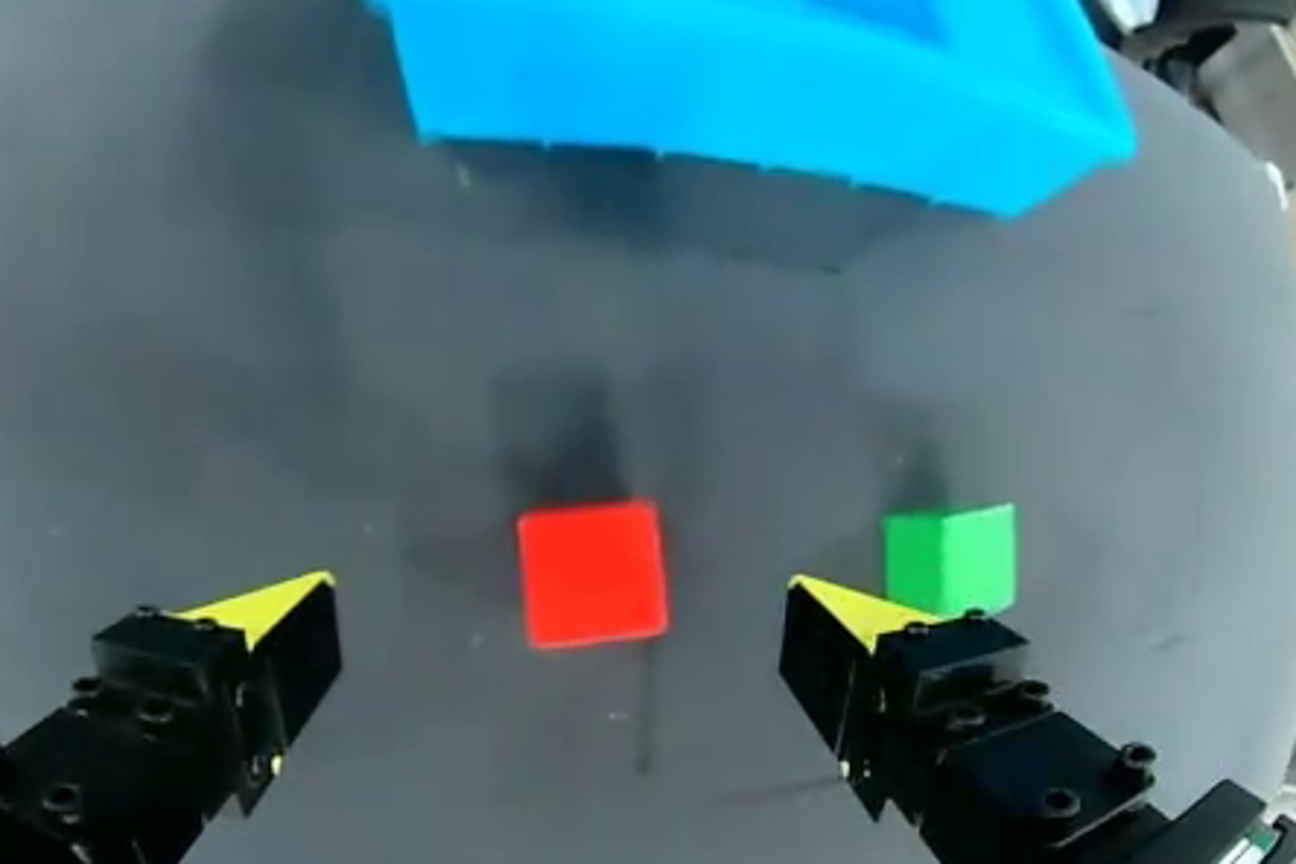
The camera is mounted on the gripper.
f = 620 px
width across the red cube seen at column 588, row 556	3.0 centimeters.
